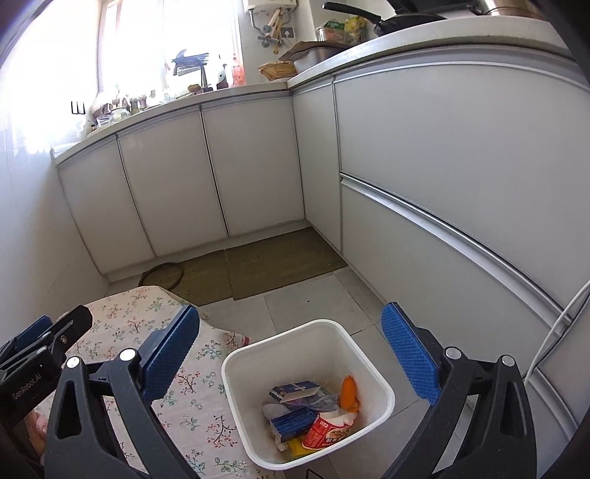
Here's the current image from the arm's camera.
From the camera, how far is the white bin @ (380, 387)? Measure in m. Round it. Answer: about 0.27 m
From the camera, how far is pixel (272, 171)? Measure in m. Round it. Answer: about 1.00 m
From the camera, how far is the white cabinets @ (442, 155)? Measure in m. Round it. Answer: about 0.31 m
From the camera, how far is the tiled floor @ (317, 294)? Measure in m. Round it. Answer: about 0.82 m
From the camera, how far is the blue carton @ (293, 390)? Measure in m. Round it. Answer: about 0.41 m
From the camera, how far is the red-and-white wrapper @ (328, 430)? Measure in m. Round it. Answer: about 0.32 m
